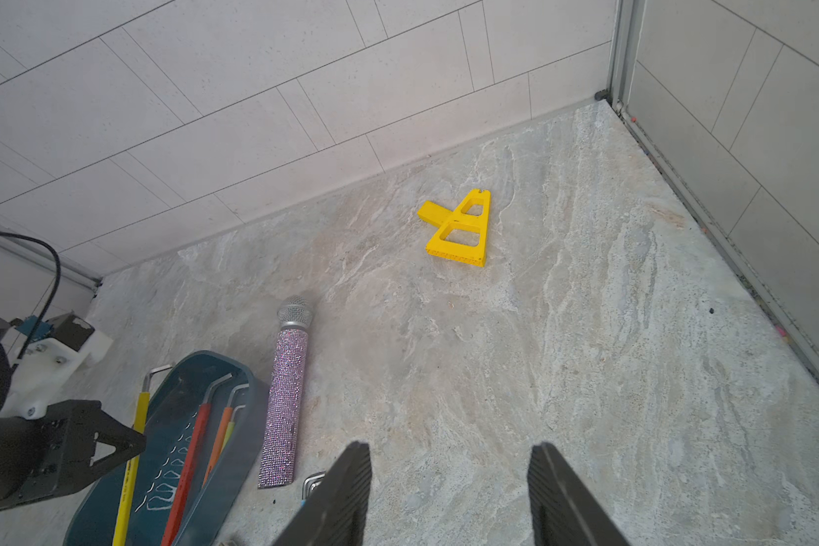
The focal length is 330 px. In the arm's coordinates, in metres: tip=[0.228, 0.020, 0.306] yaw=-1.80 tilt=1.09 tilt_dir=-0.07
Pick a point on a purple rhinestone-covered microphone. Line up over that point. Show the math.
Purple rhinestone-covered microphone: at (276, 473)
Going straight down, the gripper lands at: (535, 494)
Gap right in the picture ≈ -0.299 m
Gap up in the picture ≈ 0.018 m
Picture right, in the arm's axes = (cos(yaw), sin(yaw)) = (cos(-1.80), sin(-1.80)) = (-0.227, -0.974)
Picture up, in the arm's axes = (-sin(yaw), cos(yaw)) = (0.974, -0.227)
Move = gap right × picture right + gap up × picture up = -0.299 × (-0.227, -0.974) + 0.018 × (0.974, -0.227) = (0.085, 0.287) m
Goal = tip + move = (0.228, 0.020) + (0.085, 0.287) = (0.313, 0.307) m
Length of the move = √(0.085² + 0.287²) = 0.299 m
Already lined up (within 0.02 m)? 0.299 ≥ 0.02, so no
